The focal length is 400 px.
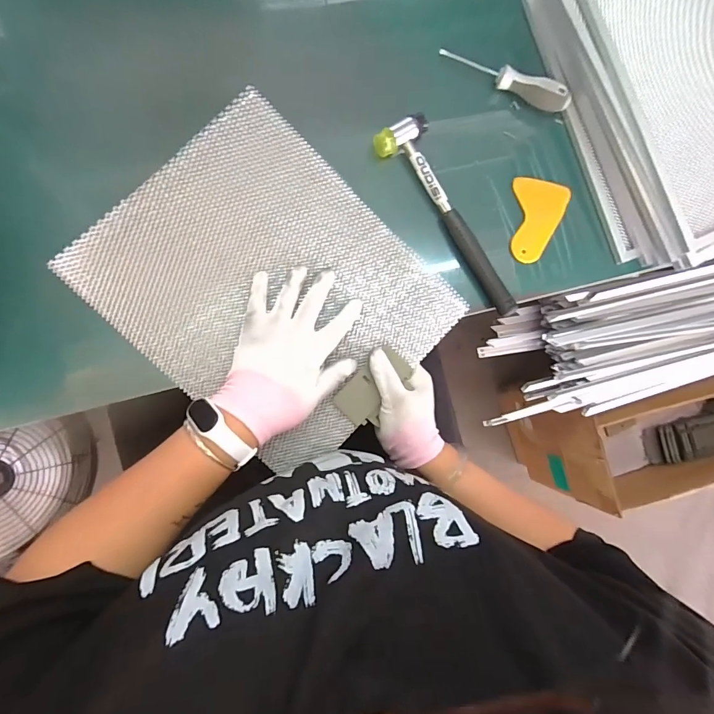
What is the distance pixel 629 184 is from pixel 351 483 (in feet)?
1.494

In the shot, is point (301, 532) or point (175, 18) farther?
point (175, 18)

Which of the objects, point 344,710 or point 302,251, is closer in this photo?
point 344,710

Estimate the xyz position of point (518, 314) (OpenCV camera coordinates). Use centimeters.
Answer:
(26.0, -6.9, 64.4)

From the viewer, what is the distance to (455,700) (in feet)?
0.658

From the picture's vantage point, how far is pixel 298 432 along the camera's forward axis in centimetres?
42.7

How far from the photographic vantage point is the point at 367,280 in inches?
17.20

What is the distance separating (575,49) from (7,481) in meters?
1.162

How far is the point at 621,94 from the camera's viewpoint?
42.9cm

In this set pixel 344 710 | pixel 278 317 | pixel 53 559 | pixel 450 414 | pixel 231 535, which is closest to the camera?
pixel 344 710

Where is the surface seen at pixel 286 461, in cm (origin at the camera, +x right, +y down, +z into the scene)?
(-7.4, 11.0, 42.3)

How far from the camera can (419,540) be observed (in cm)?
26.6

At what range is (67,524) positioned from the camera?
31.7 cm

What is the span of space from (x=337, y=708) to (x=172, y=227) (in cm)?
41.4

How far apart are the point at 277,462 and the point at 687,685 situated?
335 millimetres

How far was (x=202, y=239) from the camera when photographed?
41.7 centimetres

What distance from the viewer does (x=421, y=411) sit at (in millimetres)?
426

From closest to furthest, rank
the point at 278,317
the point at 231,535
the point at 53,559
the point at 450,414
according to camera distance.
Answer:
the point at 231,535, the point at 53,559, the point at 278,317, the point at 450,414

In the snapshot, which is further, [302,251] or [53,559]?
[302,251]

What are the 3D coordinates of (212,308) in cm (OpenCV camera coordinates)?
(-15.2, -5.1, 42.1)

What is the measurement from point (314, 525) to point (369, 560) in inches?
1.87

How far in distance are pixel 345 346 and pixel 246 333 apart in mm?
103

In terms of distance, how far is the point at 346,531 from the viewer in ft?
0.926
